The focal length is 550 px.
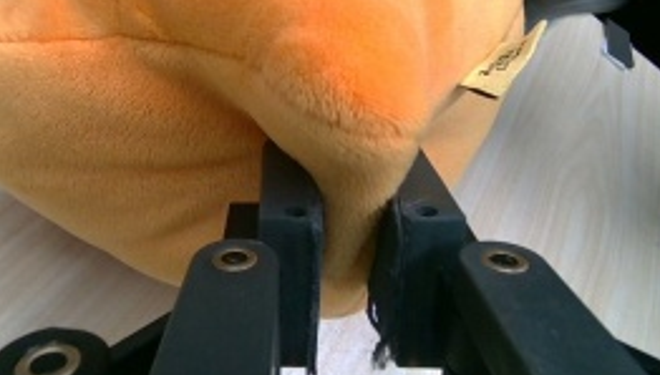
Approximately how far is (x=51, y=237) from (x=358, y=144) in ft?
0.363

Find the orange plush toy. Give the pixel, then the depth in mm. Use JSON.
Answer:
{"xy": [260, 36], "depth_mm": 80}

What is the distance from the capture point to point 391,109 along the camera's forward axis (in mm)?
78

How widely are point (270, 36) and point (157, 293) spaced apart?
102 mm

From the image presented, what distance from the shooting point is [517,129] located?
0.286 metres

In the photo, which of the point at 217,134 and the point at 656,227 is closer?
the point at 217,134

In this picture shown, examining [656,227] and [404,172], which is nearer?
[404,172]

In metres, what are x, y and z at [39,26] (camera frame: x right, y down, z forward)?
(-0.050, -0.028, 0.089)

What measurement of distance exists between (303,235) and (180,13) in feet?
0.134

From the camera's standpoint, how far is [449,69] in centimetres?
9.9

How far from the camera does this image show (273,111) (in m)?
0.082

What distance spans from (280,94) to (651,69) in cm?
41.0

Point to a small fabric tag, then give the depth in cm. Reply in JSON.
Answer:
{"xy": [502, 66], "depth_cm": 11.6}

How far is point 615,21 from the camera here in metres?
0.453

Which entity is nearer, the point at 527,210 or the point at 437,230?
the point at 437,230

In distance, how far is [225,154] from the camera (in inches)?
3.88

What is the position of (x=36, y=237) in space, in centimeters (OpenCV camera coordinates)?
(-8.2, 1.4, 14.7)

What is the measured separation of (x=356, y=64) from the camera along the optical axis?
0.076 metres

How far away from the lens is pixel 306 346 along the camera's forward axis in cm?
8.4
